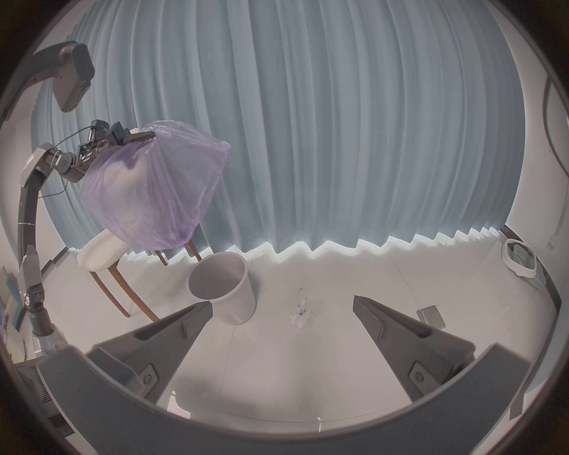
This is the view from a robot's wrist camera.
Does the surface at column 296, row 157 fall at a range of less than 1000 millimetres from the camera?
Yes.

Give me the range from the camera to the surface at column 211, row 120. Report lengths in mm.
489

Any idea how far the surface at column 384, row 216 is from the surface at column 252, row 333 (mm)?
848

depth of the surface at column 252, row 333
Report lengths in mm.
520

